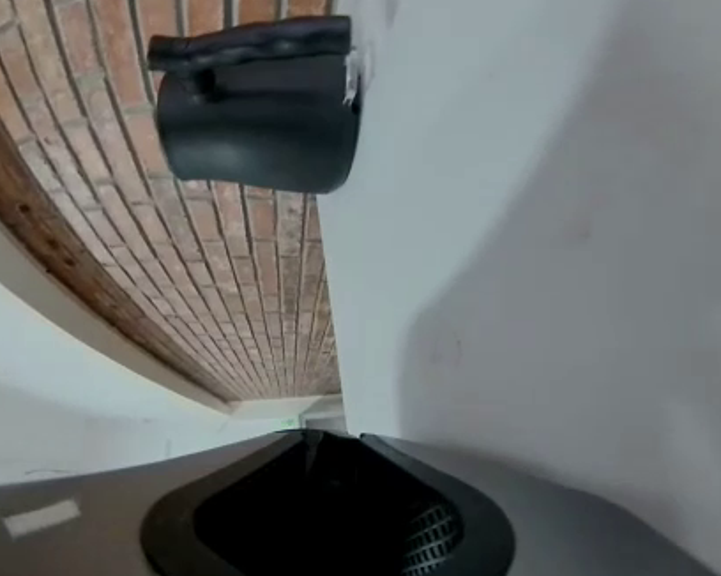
From this vantage point, how far off is the spot at pixel (483,447)?

Its depth is about 8.8 centimetres.

Kindly provide the distance between the spot at pixel (156,295) and the spot at pixel (371,131).

They're about 78.4 centimetres apart.

What's the z-distance of the spot at pixel (310,317) from the camera?

Roughly 93.2 centimetres.

How far from the camera would you say the spot at pixel (416,384) is?

It's 12.2 centimetres away.

Next: the spot at pixel (156,295) or the spot at pixel (315,122), which is closer to the camera?

Pretty sure it's the spot at pixel (315,122).

distance from camera to the spot at pixel (135,202)?

Roughly 39.3 centimetres from the viewpoint.

Estimate the camera's range to the spot at pixel (371,131).

Close to 16.3 centimetres.

